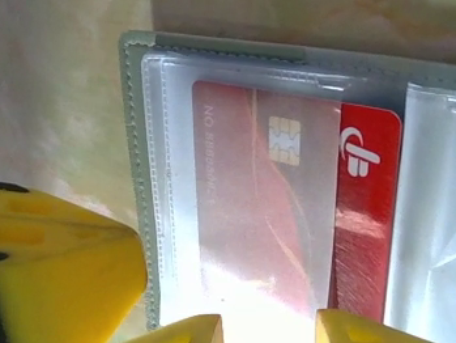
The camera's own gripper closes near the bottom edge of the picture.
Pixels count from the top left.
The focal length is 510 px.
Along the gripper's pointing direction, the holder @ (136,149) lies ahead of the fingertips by 3 in.
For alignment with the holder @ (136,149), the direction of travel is left.
